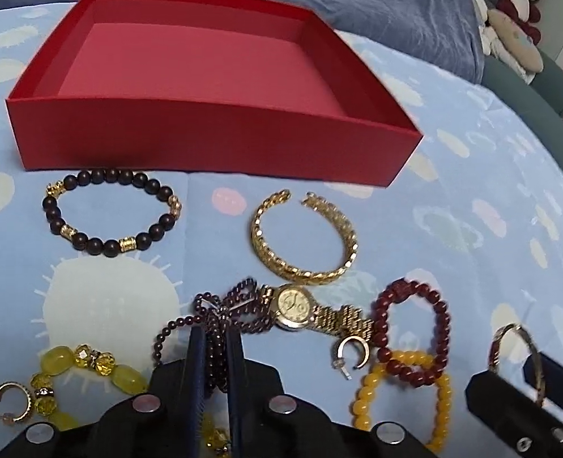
How far would I have to move to get from the point at 18,187 to the point at 140,135 in a straight line? (Unit: inches)
3.0 inches.
between the point at 476,88 and the point at 18,187 which is further from camera
The point at 476,88.
I'd like the distance from the camera to the point at 470,48. (Unit: inches)
42.2 inches.
How far is the point at 307,38 located from the point at 476,88? (Unit: inches)
17.5 inches.
camera to the point at 307,38 distance pls
(Unit: inches)
13.9 inches.
